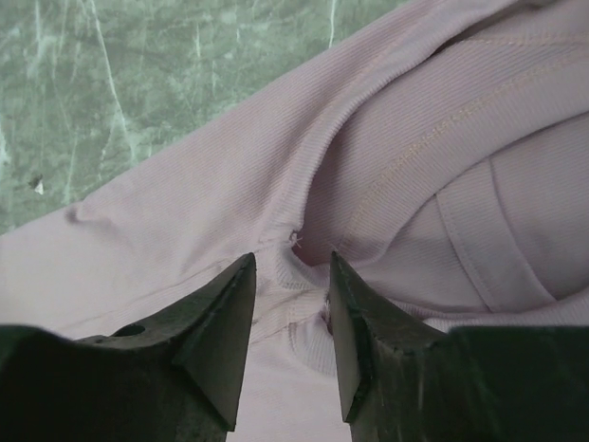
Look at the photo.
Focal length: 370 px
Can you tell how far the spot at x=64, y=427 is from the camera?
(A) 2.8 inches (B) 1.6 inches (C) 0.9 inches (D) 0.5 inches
B
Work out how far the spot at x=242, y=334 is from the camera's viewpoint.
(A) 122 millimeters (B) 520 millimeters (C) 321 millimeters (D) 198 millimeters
A
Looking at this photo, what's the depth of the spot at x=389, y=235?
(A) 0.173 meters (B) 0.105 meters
A
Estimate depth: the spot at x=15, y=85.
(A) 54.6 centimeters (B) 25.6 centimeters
B
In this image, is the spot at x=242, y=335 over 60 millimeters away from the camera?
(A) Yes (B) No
A
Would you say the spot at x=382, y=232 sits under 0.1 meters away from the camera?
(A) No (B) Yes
A
